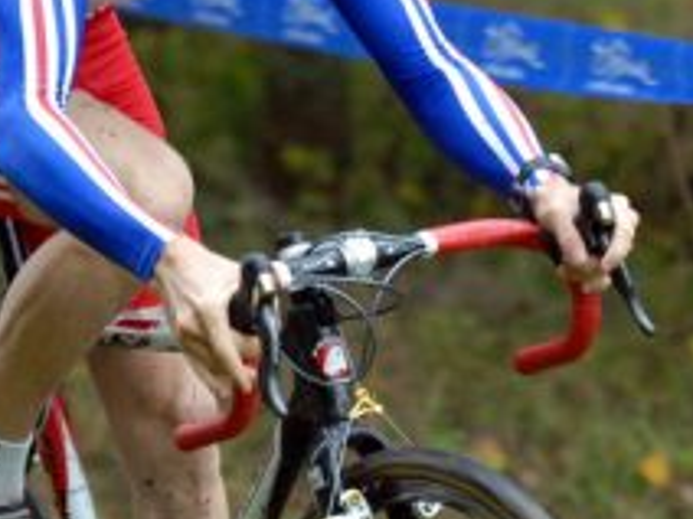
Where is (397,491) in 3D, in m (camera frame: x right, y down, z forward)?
(0.07, 0.30, 7.60)

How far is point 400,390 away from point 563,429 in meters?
0.62

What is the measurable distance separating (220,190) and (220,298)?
511 inches

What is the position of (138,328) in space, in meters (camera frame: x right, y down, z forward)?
(-0.31, 0.10, 8.79)

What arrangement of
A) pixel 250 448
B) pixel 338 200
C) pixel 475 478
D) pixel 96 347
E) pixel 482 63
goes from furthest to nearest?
pixel 338 200
pixel 250 448
pixel 482 63
pixel 96 347
pixel 475 478

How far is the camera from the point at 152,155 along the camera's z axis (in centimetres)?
825

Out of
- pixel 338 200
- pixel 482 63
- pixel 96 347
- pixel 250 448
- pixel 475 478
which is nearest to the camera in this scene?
pixel 475 478

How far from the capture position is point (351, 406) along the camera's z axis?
7.72 metres

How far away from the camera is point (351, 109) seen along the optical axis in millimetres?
20445

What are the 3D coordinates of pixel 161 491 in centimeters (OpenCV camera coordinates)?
(-28, 35, 883)

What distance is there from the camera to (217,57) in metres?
21.0

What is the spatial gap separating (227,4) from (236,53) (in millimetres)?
6168

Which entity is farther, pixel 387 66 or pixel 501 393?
pixel 501 393

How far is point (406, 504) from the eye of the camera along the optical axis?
760 cm

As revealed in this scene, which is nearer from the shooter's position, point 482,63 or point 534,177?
point 534,177

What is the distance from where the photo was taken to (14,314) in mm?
8293

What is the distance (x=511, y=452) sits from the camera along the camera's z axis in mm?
15992

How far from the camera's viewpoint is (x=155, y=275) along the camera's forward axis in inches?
286

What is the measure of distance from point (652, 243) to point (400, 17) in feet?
29.5

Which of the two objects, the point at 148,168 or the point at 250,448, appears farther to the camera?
the point at 250,448

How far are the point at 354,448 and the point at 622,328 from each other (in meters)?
9.96

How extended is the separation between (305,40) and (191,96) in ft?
22.5

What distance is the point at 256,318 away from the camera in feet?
23.1
